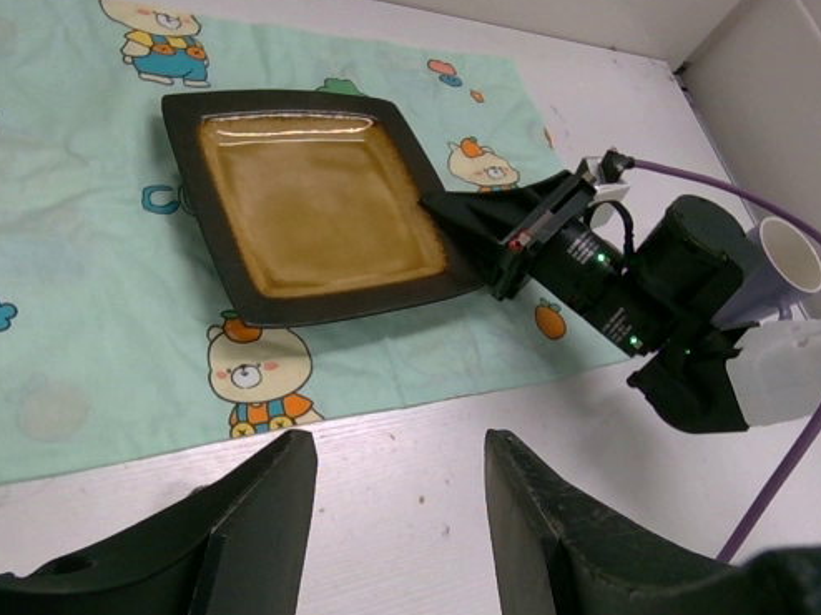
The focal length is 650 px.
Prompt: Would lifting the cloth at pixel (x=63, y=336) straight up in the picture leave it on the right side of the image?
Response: No

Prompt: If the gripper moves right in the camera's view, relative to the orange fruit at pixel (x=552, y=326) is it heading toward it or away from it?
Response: Toward it

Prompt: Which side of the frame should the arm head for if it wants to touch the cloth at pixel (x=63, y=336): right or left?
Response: Left

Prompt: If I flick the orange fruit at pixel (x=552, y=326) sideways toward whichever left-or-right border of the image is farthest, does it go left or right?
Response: Left

